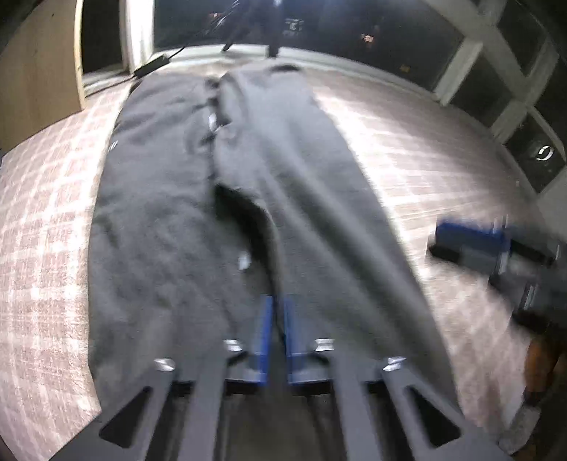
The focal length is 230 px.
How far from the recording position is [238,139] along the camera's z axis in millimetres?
186

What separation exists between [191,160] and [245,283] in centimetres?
11.0

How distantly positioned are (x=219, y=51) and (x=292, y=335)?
1.728 ft

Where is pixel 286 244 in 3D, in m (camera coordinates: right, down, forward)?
(0.002, 0.009, 0.146)

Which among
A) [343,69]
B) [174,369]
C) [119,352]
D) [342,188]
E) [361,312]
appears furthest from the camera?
[343,69]

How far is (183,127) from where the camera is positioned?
0.183 m

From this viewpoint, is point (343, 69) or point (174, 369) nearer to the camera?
point (174, 369)

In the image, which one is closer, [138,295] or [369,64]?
[138,295]

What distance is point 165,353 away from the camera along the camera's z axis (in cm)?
9.6

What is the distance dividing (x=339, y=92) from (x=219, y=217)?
338mm

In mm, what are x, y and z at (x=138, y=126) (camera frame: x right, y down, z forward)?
(-140, -103, 168)

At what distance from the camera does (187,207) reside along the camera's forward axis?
0.478 ft

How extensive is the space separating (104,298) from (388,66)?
0.750 metres

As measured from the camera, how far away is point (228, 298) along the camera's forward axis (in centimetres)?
12.3

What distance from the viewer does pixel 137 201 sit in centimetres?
13.5

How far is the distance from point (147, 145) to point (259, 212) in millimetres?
122

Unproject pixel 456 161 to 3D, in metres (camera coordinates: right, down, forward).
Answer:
(0.344, -0.141, 0.335)

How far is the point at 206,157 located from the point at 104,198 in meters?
0.091

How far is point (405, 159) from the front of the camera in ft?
0.889

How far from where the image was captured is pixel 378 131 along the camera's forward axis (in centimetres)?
29.1

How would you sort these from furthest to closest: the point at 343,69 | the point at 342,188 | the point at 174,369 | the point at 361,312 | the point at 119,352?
the point at 343,69 > the point at 342,188 > the point at 361,312 > the point at 119,352 > the point at 174,369

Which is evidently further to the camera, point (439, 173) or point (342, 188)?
point (439, 173)

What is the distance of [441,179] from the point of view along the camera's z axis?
0.276 m
